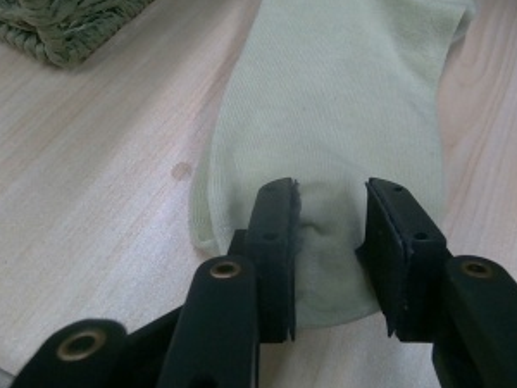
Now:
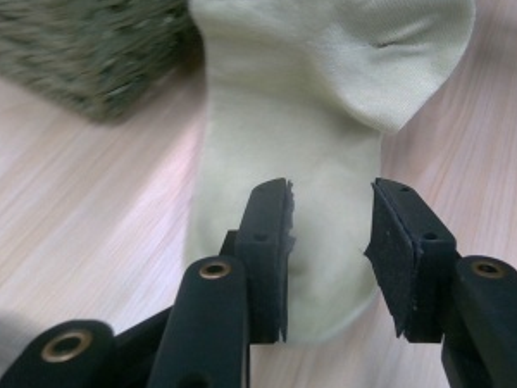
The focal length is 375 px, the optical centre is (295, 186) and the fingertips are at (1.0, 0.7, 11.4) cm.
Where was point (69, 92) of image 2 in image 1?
[14, 23]
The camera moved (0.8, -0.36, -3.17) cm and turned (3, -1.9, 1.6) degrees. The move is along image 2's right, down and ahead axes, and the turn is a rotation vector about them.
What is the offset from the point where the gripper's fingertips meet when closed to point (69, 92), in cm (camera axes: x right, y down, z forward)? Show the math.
Match in image 1: (14, 23)
Lens distortion: small
With the camera's turn undone = (14, 23) rotated by (-3, 1.9, -1.6) degrees = (34, 57)
Shift in x = 34 - 69 = -35 px
Pixels from centre = 34 - 295 = -261 px
Depth = (focal length * move right - pixels from centre * move ahead) / shift = (375 * 0.8 - (-261) * (-3.17)) / (-35) = (300 - 827.37) / (-35) = -527.37 / (-35) = 15.1 cm
Right of the camera = (x - centre x) * depth / focal length = (69 - 295) * 15.1 / 375 = -9.1 cm
Down from the camera = (y - centre y) * depth / focal length = (92 - 186) * 15.1 / 375 = -3.8 cm
From the fingertips = (right, down, depth) - fingertips = (-9.1, -3.8, 15.1) - (1.0, 0.7, 11.4) = (-10.1, -4.5, 3.7) cm
Between the fingers? no
